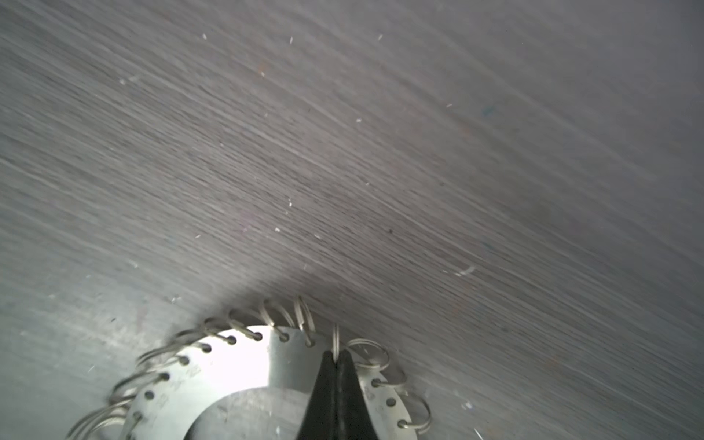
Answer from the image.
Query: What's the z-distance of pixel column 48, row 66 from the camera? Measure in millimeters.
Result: about 118 millimeters
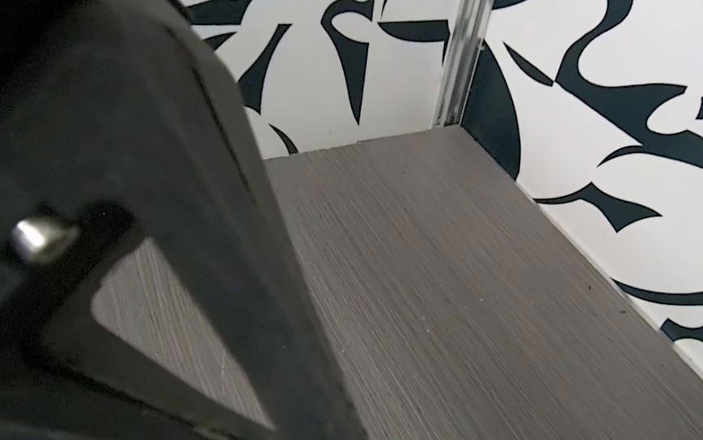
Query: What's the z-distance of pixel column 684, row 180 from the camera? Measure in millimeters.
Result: about 519 millimeters
